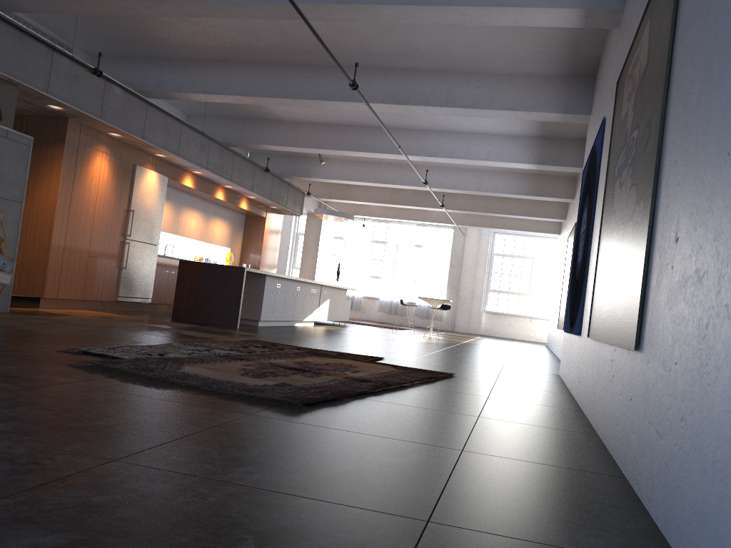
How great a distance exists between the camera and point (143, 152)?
10.6 meters

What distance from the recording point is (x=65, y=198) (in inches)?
354

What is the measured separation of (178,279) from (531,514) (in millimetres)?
8874

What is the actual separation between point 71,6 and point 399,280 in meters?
17.0

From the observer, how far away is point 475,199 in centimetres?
1732

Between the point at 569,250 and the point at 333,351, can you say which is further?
the point at 569,250

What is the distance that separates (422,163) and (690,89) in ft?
40.0

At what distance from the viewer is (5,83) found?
24.1ft

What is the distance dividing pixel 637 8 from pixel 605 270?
74.8 inches

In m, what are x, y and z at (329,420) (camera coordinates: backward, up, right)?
(-3.37, -0.71, -0.33)

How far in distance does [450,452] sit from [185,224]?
11.4 m

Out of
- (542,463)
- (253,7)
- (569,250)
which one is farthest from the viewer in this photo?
(569,250)

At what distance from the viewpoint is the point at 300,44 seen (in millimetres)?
8466

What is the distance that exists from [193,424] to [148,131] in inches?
323

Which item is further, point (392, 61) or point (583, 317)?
point (392, 61)

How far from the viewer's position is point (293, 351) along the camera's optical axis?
271 inches

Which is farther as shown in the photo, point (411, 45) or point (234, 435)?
point (411, 45)

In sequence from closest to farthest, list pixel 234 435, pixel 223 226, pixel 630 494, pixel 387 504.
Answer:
pixel 387 504
pixel 630 494
pixel 234 435
pixel 223 226

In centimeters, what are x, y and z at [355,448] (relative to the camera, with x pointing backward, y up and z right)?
(-280, -71, -16)

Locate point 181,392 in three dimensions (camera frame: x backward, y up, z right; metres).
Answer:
(-3.65, -0.61, -1.22)

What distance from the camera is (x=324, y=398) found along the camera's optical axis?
12.8 ft

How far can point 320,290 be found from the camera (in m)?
13.9

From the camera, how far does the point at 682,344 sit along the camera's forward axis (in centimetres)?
216
